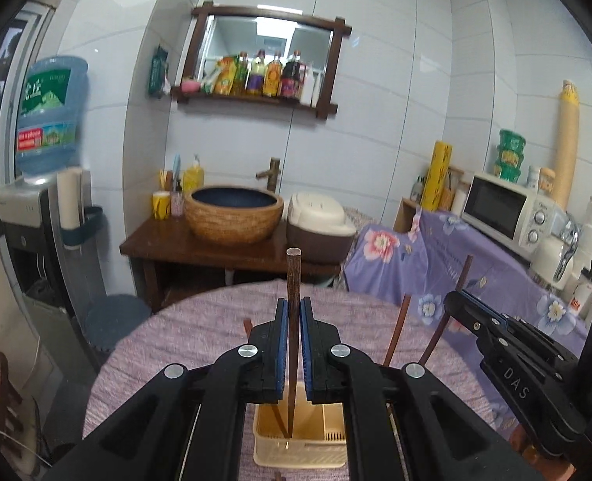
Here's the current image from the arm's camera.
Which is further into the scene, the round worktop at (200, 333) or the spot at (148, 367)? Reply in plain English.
My answer is the round worktop at (200, 333).

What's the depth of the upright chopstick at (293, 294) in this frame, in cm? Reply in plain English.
It's 11.6 cm away.

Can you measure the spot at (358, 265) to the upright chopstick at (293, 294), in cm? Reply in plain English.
About 74.3 cm, straight-line.

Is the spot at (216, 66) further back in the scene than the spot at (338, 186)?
No.

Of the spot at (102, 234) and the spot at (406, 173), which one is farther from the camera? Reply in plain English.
The spot at (406, 173).

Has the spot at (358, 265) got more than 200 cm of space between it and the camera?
No.

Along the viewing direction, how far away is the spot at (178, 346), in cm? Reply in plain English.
Maybe 38.7 cm.

